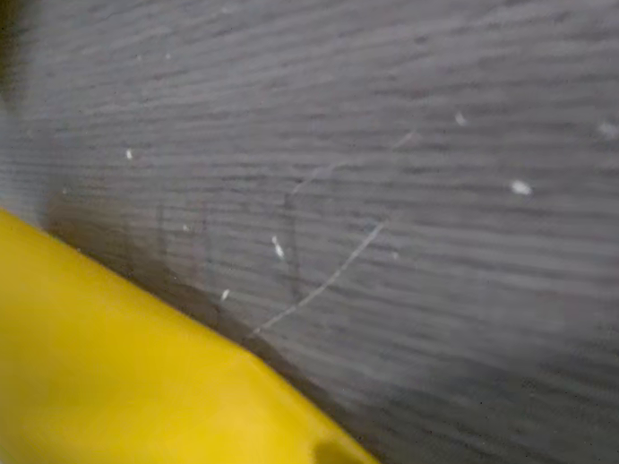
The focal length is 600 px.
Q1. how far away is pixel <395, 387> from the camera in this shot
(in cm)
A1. approx. 9.1cm

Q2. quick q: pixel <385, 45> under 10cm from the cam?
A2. yes

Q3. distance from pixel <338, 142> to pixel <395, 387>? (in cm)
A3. approx. 3.5cm

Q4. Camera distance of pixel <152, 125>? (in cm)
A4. approx. 12.5cm

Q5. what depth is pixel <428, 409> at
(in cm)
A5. approx. 8.8cm

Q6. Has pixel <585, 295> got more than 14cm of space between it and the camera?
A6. no

